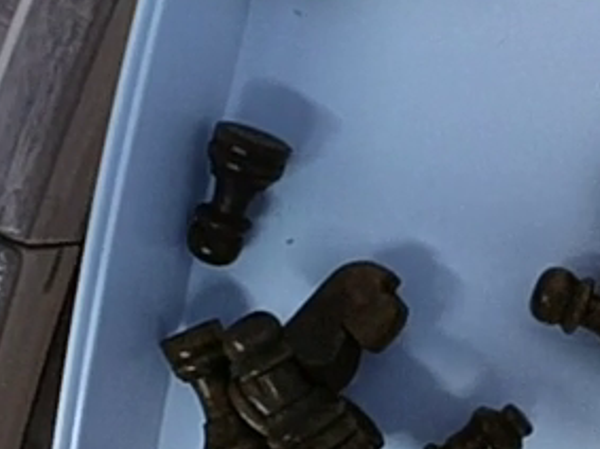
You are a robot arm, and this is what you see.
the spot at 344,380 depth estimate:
13.2 centimetres
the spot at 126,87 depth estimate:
11.0 centimetres
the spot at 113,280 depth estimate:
11.7 centimetres
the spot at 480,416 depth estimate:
12.7 centimetres
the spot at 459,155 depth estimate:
13.3 centimetres
